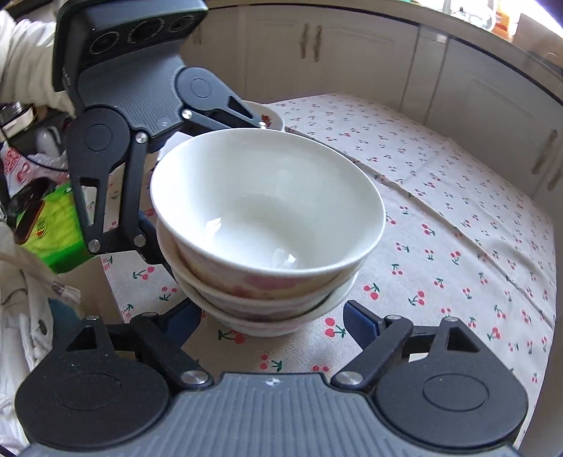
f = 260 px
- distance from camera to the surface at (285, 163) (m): 0.15
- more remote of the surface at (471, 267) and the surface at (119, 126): surface at (471, 267)
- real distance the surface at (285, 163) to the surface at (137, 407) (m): 0.14
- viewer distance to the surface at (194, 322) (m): 0.12
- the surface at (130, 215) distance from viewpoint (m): 0.13
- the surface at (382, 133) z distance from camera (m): 0.39
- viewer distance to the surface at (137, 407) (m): 0.04
